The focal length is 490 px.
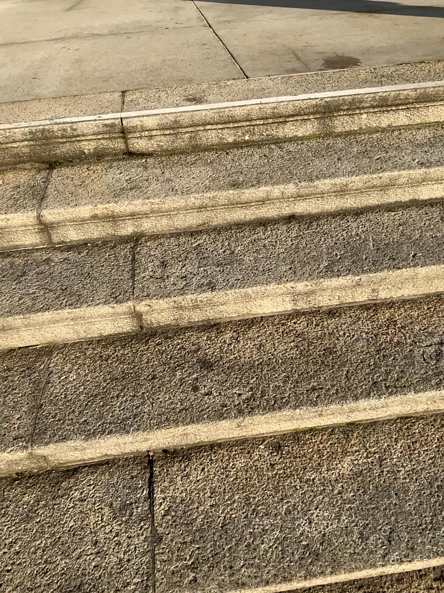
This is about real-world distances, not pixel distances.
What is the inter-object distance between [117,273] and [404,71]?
135 centimetres

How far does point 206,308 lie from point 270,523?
21.9 inches

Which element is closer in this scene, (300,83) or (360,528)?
(360,528)

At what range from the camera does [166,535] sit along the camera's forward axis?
1.06m

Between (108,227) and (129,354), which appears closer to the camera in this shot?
(129,354)

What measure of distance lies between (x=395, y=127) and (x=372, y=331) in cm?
83

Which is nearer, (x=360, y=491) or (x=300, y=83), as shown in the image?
(x=360, y=491)

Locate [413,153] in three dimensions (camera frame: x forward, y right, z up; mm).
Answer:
(1623, 639, 454)

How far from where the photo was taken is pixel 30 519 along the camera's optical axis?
3.65 ft

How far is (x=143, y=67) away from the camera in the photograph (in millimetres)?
2195

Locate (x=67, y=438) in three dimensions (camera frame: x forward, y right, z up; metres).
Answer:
(1.11, -0.35, -0.33)

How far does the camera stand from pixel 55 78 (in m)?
2.11

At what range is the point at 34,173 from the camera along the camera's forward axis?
163 cm

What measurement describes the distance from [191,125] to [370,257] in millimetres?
740

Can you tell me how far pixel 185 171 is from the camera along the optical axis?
5.20 ft

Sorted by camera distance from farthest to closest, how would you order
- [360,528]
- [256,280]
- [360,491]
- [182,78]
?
1. [182,78]
2. [256,280]
3. [360,491]
4. [360,528]

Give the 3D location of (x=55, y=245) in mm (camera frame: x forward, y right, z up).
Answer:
(1527, -516, 139)

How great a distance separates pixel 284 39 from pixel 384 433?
204cm

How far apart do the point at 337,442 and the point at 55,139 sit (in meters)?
1.28

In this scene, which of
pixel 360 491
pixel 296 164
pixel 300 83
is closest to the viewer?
pixel 360 491

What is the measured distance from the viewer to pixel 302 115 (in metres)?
1.68

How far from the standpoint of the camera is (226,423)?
1.14 metres

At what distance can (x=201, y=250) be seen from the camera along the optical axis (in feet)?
4.82
